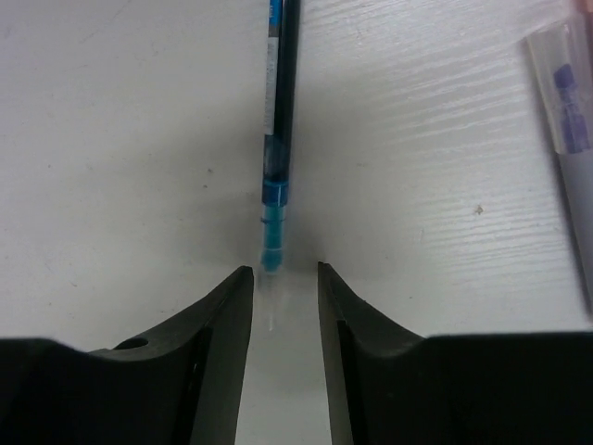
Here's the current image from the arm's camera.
1. Guess how far point <286, 75> is from the lens.
About 12.7cm.
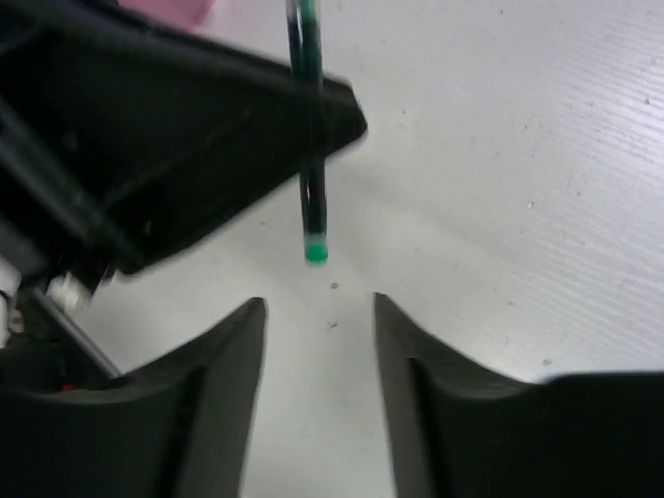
2. Guess how far point <169, 188> is from the lens.
About 11.8cm.
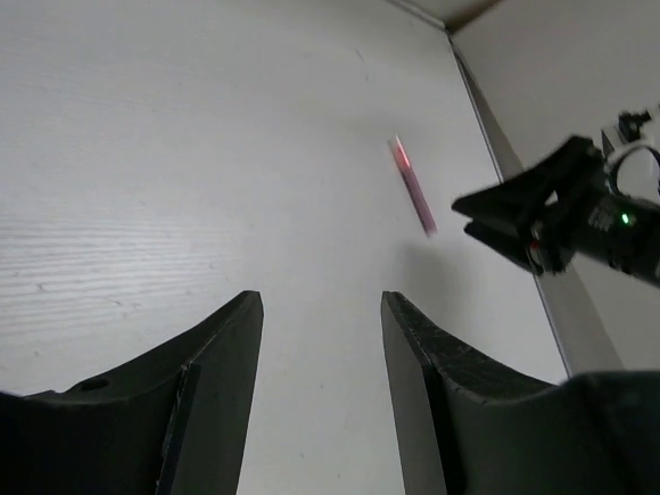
3. Guess how far point <445, 328> is from the lens.
About 46.2cm.
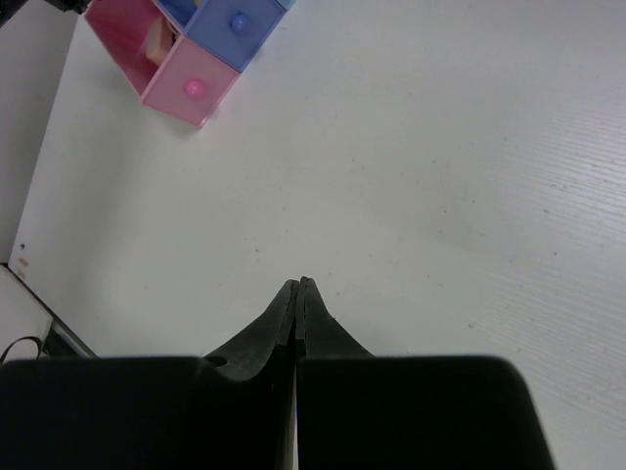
4. Guess how far point <532, 253> is from the lens.
About 25.0cm.
